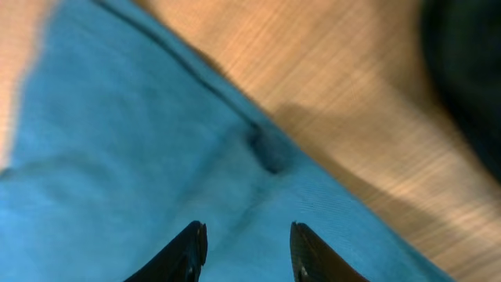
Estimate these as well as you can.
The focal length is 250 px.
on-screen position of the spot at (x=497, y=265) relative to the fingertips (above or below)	below
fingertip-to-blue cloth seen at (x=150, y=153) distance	11.1 cm
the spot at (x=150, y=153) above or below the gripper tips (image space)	above
